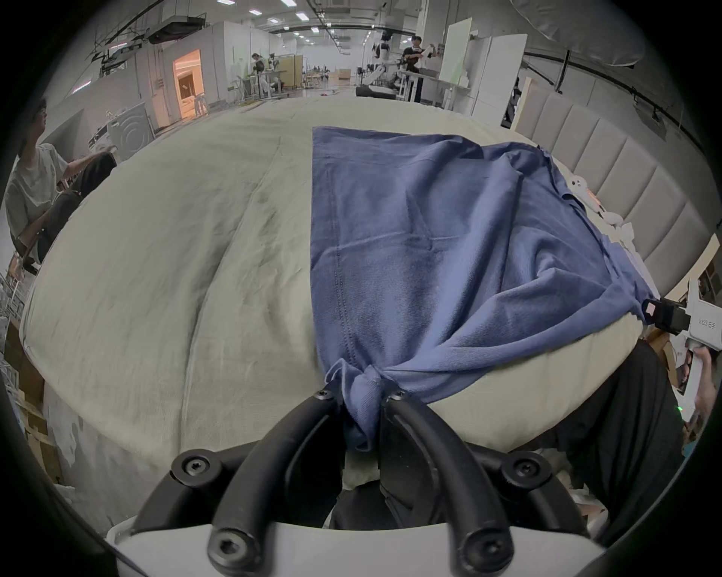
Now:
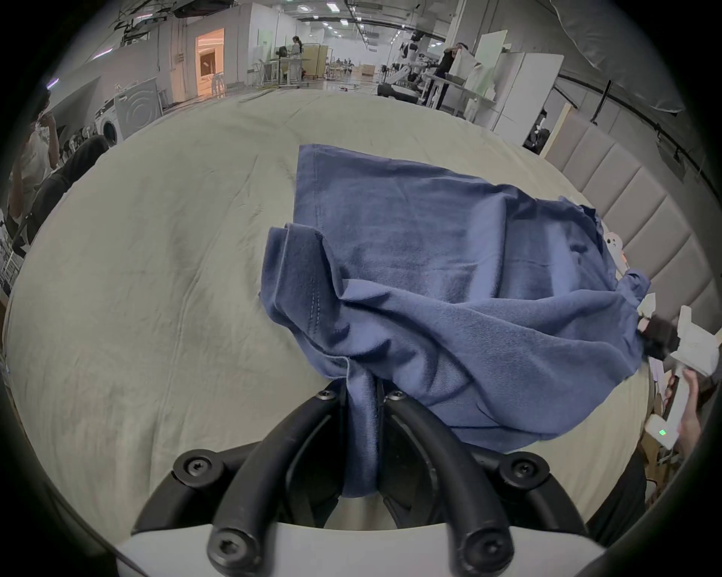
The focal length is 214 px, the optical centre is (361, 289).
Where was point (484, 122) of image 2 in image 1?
[462, 109]
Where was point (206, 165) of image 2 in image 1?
[244, 145]
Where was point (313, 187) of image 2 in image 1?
[325, 145]
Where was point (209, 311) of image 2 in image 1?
[277, 190]
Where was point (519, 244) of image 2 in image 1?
[462, 164]
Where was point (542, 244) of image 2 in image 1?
[483, 166]
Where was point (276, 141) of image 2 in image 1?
[290, 130]
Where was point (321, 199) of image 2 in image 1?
[331, 150]
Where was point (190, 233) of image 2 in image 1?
[252, 169]
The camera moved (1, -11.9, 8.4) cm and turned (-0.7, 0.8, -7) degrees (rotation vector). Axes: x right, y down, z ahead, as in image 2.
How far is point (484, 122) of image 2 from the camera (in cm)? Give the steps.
Match in image 1: (462, 109)
Lens distortion: too large to triangulate
Estimated depth ~ 242.6 cm
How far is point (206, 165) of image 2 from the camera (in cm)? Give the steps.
Match in image 1: (244, 145)
Lens distortion: too large to triangulate
Estimated depth ~ 17.1 cm
